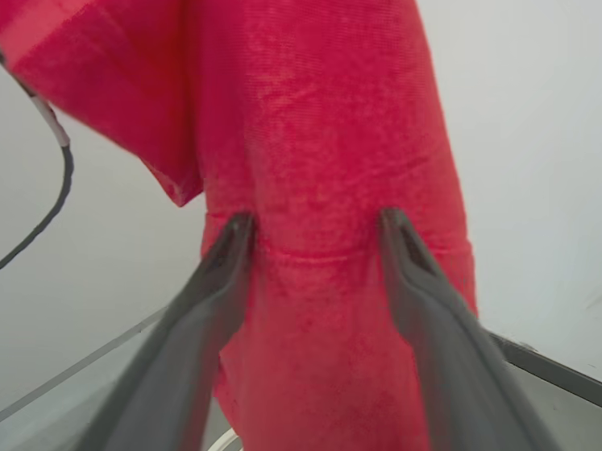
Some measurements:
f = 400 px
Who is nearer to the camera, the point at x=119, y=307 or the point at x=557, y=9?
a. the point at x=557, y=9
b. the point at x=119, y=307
a
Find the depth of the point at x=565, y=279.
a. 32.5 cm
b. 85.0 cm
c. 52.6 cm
c
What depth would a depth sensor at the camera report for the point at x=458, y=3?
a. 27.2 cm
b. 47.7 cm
b
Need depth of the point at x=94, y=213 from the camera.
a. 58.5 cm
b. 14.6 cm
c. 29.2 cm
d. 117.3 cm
a
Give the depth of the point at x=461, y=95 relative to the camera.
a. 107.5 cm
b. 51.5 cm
b
